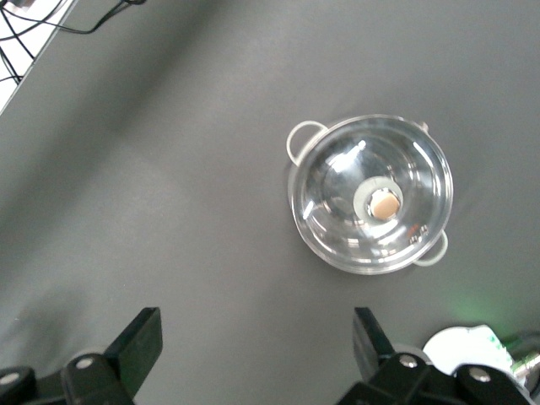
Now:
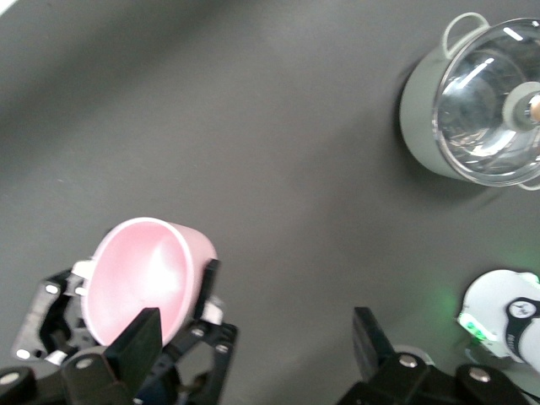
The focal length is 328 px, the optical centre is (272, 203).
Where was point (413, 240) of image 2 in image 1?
[346, 315]
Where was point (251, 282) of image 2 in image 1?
[199, 379]
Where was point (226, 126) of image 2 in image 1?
[139, 247]
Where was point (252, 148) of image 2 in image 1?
[167, 262]
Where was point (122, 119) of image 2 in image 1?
[52, 259]
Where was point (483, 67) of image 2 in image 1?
[355, 149]
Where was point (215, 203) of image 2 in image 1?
hidden
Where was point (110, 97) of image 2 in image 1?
[38, 243]
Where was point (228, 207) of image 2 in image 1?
[159, 316]
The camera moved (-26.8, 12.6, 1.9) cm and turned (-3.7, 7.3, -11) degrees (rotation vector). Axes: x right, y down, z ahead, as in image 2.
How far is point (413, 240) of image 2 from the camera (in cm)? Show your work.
In image 1: (346, 315)
Lens distortion: small
Without the rotation = (346, 315) rotated by (3.7, -7.3, 11) degrees = (283, 298)
Disparity in x = 283 - 413 = -130 px
Pixels from centre = 283 - 272 = 11 px
Depth = (focal length · move right - pixels from centre · move ahead) / disparity = (328 · (-26.8) - 11 · 1.9) / (-130) = (-8790.4 - 20.9) / (-130) = -8811.3 / (-130) = 67.8 cm
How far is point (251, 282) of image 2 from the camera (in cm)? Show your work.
In image 1: (199, 379)
Lens distortion: small
Without the rotation = (199, 379) rotated by (3.7, -7.3, 11) degrees = (126, 338)
Disparity in x = 126 - 251 = -125 px
Pixels from centre = 126 - 272 = -146 px
Depth = (focal length · move right - pixels from centre · move ahead) / disparity = (328 · (-26.8) - (-146) · 1.9) / (-125) = (-8790.4 - (-277.4)) / (-125) = -8513 / (-125) = 68.1 cm
